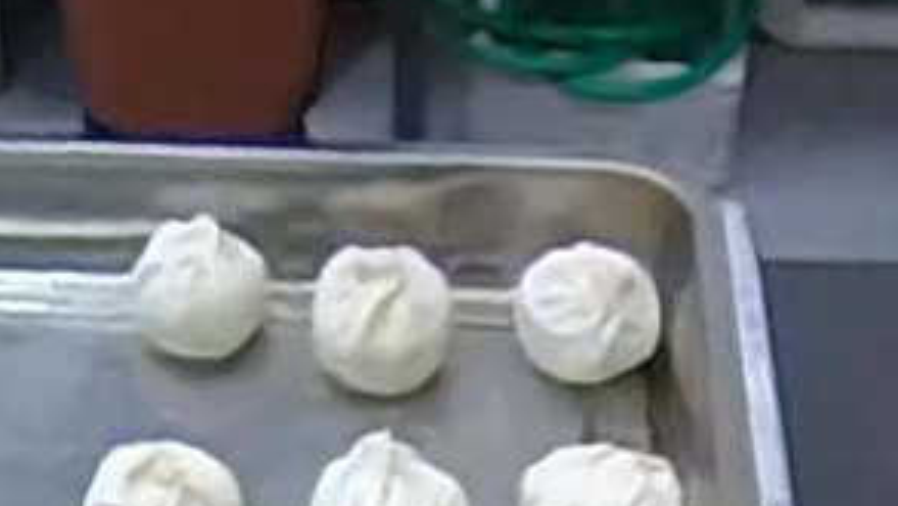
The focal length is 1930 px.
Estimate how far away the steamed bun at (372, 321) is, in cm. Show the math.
Edges: (381, 246), (381, 398)
Physical size: about 5.7 cm
Size in the image = 398 - 246 = 152 px
Distance from the camera = focal length * physical size / size in the image = 1930 * 5.7 / 152 = 72.4 cm
